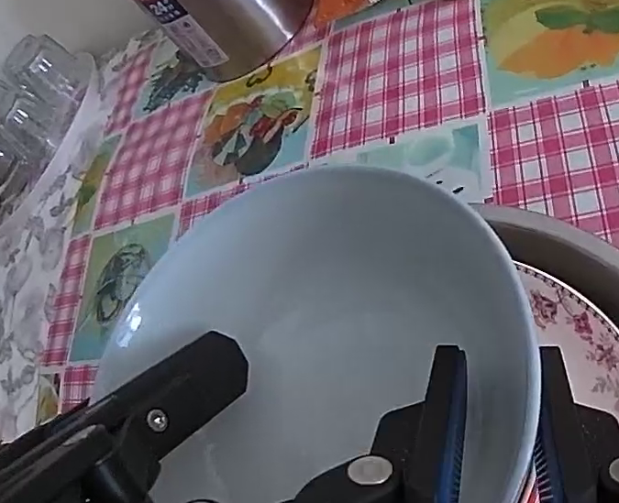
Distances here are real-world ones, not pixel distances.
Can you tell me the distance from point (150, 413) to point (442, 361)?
65 millimetres

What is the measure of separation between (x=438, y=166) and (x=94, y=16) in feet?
1.913

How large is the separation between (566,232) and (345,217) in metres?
0.095

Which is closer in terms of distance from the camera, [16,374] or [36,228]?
[16,374]

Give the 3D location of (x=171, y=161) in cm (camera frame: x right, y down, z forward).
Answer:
(-12.0, -7.3, 47.1)

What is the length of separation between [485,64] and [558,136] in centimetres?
7.9

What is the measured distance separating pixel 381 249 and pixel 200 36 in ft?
1.178

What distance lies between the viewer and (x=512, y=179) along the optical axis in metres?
0.283

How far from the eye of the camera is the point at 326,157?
0.369 meters

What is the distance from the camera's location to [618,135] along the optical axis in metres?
0.257

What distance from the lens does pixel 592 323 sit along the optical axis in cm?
18.1

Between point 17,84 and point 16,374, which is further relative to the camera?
point 17,84

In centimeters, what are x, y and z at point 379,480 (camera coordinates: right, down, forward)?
(0.9, 3.4, 7.9)

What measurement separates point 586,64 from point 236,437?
0.273m

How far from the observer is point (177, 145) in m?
0.478

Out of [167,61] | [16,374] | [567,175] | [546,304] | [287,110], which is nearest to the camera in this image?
[546,304]

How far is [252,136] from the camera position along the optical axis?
425 mm

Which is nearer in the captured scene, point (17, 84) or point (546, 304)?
point (546, 304)

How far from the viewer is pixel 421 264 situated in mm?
142

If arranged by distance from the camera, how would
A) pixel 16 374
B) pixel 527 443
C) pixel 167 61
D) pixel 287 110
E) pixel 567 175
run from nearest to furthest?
pixel 527 443 < pixel 567 175 < pixel 287 110 < pixel 16 374 < pixel 167 61

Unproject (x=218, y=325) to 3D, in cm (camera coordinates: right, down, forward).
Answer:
(-2.8, 2.2, 16.7)

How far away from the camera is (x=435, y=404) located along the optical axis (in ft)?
0.322

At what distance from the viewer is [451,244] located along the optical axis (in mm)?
131
